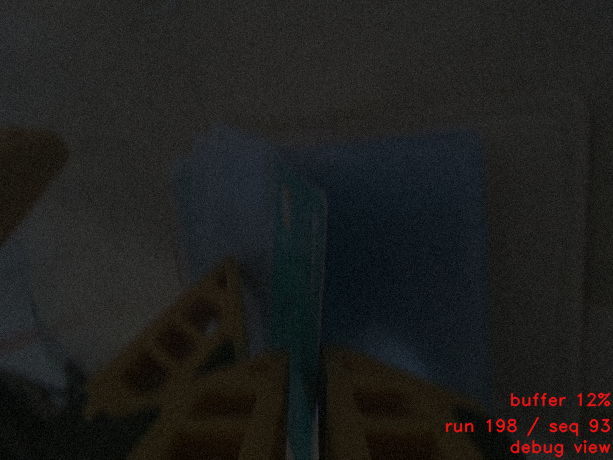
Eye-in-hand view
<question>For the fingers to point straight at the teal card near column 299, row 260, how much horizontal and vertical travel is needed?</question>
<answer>left: 0.002 metres / up: 0.020 metres</answer>
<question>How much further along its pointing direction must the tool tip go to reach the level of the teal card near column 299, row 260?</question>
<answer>~0.017 metres</answer>
